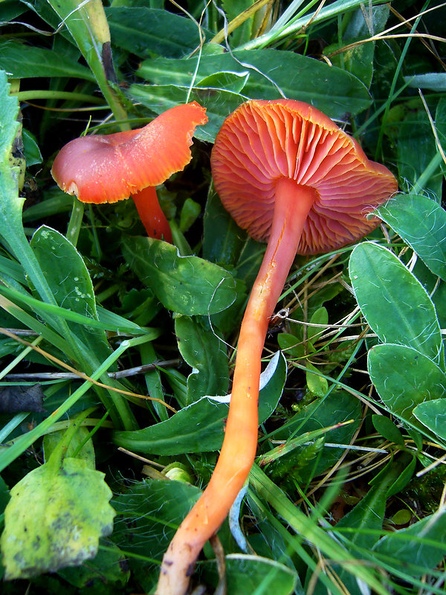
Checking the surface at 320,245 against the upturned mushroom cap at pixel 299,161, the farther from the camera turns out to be the surface at 320,245.
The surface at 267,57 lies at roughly 123 mm from the camera.
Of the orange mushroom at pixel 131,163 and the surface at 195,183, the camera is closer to the orange mushroom at pixel 131,163.
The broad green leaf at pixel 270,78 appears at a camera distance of 123 mm.
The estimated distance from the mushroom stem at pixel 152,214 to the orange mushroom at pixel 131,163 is 19 mm.
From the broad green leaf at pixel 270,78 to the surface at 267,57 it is 4 mm.
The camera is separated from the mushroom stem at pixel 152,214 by 121 mm.
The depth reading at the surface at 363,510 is 106 mm.
